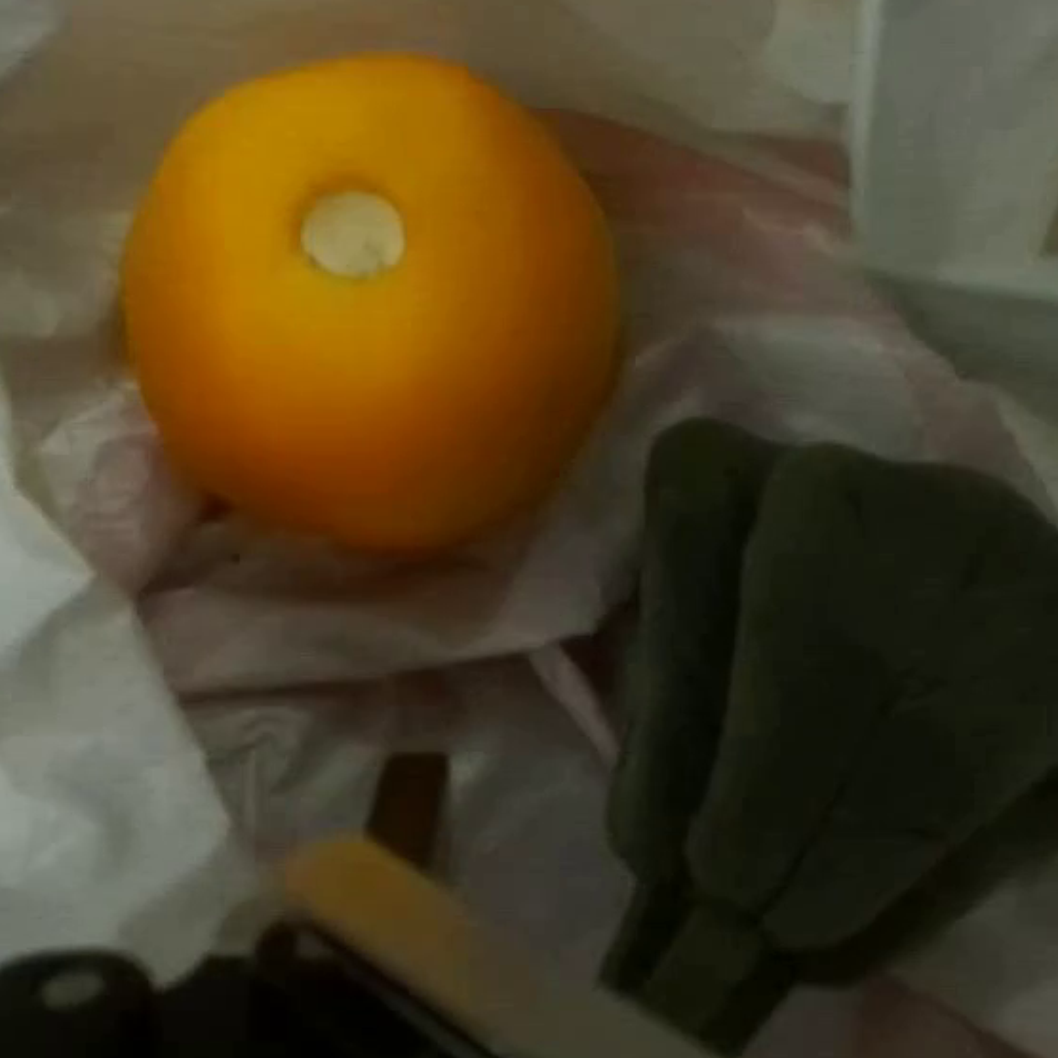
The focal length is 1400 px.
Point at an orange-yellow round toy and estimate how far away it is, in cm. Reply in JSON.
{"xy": [370, 273], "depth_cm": 19.5}
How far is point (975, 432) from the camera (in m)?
0.246
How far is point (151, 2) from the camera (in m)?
0.198
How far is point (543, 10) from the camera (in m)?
0.213
